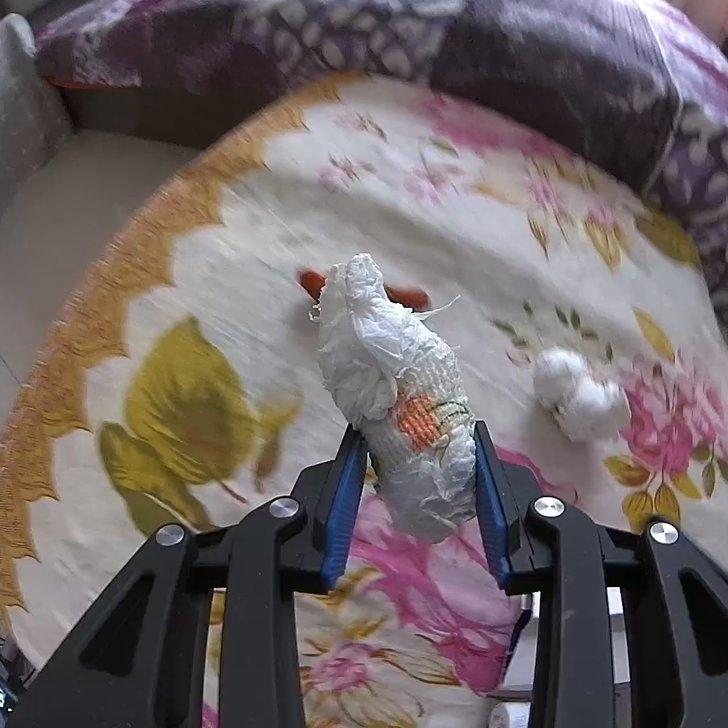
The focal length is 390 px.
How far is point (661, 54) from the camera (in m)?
0.34
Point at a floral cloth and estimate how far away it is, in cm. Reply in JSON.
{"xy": [172, 396], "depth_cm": 20.4}
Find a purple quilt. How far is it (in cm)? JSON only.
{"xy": [604, 68], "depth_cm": 28.9}
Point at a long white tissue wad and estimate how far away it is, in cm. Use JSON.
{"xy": [391, 374], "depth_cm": 10.3}
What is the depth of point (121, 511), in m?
0.17
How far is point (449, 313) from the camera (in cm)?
24.6
